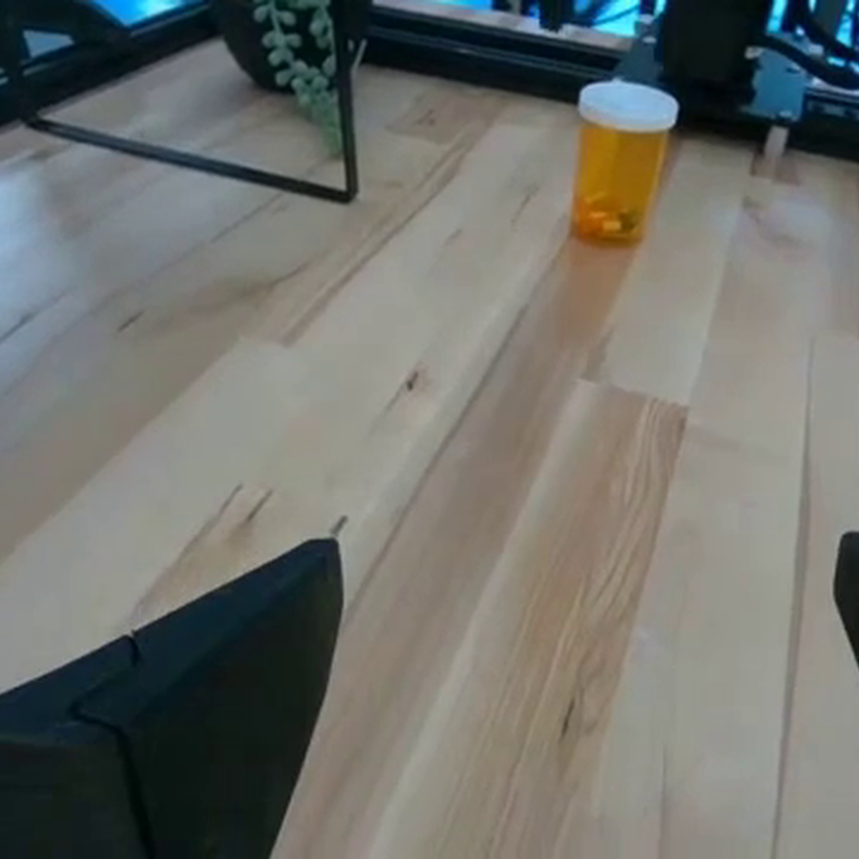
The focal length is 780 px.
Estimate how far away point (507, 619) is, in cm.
22.0
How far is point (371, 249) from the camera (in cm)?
36.4
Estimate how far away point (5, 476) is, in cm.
24.2
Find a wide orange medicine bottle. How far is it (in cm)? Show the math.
Location: (631, 110)
Edge pixels: (620, 243), (628, 85)
Span in pixels = √((628 − 620)² + (243 − 85)²) = 158 px
Physical span ≈ 7.2 cm
Depth = focal length × physical span ÷ span in pixels = 780 × 7.2 ÷ 158 = 35.5 cm
